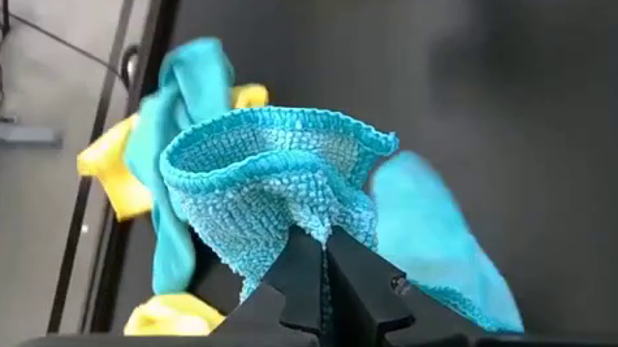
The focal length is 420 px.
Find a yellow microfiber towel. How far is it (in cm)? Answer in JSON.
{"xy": [174, 313], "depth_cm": 36.8}
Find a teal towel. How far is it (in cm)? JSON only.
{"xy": [191, 98], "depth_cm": 38.4}
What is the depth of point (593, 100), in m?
0.312
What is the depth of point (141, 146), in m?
0.385
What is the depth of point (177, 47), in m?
0.528
